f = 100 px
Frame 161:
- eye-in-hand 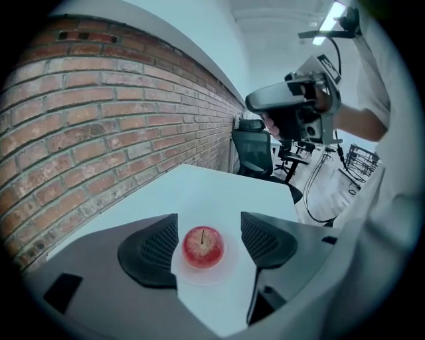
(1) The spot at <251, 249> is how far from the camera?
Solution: That's 7.0 cm.
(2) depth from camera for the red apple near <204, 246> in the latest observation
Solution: 13.5 cm or so.
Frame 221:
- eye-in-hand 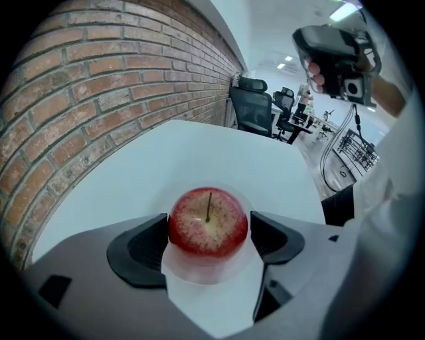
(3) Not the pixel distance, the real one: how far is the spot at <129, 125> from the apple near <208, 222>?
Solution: ~39.9 cm
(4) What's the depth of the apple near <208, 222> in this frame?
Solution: About 6.2 cm.
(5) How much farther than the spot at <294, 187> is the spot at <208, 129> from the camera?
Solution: Just about 18.4 cm.
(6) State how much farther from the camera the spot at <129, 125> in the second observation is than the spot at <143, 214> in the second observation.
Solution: Around 13.4 cm, I think.
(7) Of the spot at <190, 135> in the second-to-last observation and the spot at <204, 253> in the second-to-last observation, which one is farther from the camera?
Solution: I think the spot at <190, 135> in the second-to-last observation.
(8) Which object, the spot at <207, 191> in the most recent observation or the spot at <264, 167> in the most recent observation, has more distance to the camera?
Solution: The spot at <264, 167> in the most recent observation is further.
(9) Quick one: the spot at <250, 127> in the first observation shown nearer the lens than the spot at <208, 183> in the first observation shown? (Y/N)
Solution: N
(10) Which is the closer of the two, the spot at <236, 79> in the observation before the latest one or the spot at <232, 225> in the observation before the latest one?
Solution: The spot at <232, 225> in the observation before the latest one is closest.
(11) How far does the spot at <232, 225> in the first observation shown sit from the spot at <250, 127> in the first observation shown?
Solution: About 110.3 cm apart.
